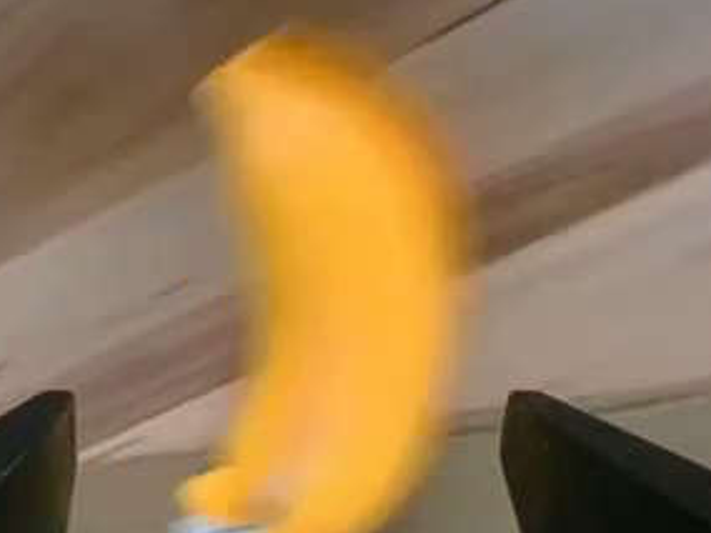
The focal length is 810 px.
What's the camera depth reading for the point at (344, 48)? Estimated at 5.9 inches.
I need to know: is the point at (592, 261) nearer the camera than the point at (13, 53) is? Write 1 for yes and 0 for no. 0
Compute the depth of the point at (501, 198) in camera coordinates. It's roughly 6.5 inches from the lens.
